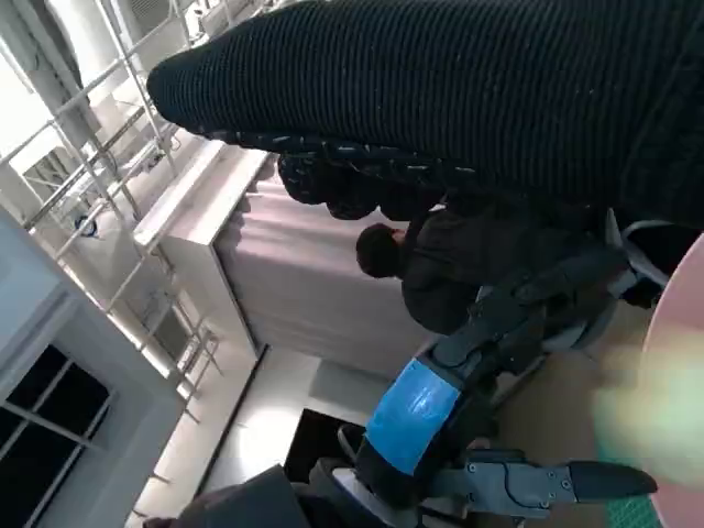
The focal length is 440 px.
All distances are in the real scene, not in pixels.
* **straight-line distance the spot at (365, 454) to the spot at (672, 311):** 21.4 centimetres
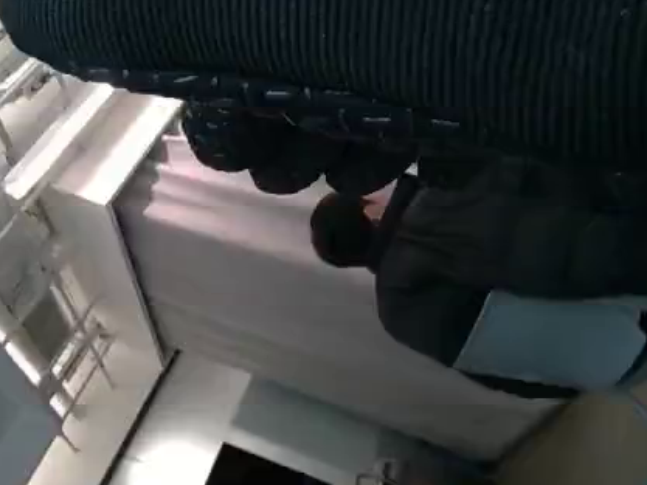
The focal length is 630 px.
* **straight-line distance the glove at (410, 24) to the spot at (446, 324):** 105.8 centimetres
